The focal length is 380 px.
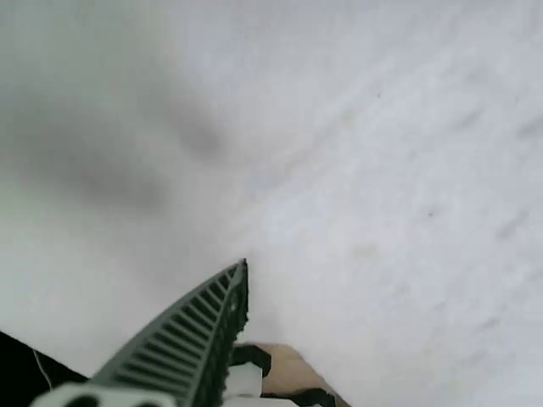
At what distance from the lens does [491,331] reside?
0.203 meters

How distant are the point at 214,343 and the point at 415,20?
0.102 metres

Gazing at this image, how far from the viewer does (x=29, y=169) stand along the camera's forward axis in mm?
142

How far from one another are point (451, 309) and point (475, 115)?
10.8 cm

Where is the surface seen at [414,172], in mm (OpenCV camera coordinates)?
(55, -10, 140)

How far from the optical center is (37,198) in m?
0.150

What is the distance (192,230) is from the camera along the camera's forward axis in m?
0.159

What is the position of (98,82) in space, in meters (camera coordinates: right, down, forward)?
(-0.052, -0.037, 0.122)

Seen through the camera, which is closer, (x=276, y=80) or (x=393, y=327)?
(x=276, y=80)

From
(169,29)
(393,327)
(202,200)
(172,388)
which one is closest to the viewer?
(172,388)

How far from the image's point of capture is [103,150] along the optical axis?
0.136 meters

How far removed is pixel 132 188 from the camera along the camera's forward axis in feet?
0.478

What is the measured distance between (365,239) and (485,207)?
47 millimetres

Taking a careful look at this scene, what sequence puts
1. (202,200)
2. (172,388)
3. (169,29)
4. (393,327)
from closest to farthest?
(172,388)
(169,29)
(202,200)
(393,327)

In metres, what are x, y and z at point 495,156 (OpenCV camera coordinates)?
(0.081, -0.015, 0.135)

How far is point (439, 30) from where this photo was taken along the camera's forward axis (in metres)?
0.109

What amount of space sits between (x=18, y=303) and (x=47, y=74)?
0.428 feet

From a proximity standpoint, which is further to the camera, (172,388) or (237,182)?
(237,182)

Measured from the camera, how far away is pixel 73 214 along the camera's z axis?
15.4cm

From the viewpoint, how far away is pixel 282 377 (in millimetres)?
238

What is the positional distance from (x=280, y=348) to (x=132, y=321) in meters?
0.081

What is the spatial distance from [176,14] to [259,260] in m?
0.102
